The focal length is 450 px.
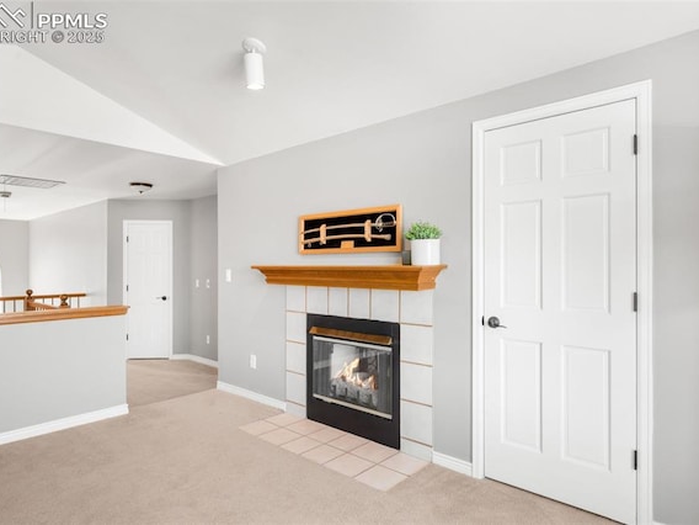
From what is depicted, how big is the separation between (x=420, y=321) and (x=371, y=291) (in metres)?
0.48

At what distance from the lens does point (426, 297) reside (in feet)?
9.53

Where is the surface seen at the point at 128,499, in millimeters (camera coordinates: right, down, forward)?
(-1187, 1272, 2390)

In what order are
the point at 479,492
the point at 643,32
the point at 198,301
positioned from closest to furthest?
1. the point at 643,32
2. the point at 479,492
3. the point at 198,301

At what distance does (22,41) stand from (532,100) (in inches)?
124

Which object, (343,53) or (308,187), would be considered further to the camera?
(308,187)

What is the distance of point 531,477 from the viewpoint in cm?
247

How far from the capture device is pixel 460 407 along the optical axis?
2.74 metres

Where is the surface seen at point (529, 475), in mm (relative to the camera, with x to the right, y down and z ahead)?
(998, 1175, 2476)

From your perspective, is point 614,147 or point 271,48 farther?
point 271,48

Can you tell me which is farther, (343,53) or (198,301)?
(198,301)

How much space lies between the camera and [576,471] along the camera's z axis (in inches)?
91.1

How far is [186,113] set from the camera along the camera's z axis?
3.49m

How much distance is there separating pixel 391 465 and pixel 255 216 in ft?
8.13

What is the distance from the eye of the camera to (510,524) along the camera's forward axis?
217 centimetres

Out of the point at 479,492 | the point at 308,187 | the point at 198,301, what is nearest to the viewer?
the point at 479,492

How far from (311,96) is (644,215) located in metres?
2.09

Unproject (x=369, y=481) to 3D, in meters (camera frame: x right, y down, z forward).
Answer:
(0.12, 1.27, 2.60)

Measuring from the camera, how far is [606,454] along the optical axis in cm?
222

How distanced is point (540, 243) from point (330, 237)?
62.3 inches

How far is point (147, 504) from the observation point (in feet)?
7.69

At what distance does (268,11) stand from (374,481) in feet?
8.65

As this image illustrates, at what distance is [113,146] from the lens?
349 cm
